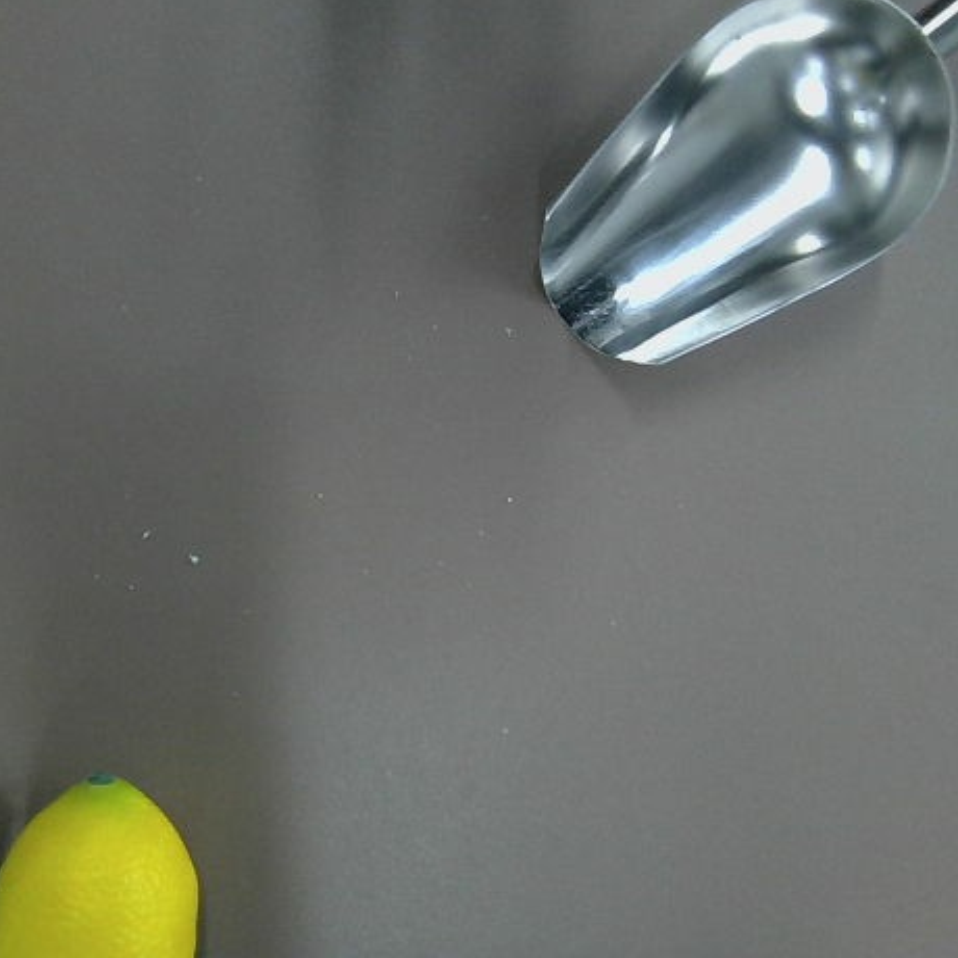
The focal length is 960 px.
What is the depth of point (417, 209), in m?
0.355
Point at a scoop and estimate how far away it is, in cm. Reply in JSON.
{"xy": [784, 155], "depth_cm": 33.6}
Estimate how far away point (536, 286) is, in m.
0.358
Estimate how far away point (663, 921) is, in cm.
36.3
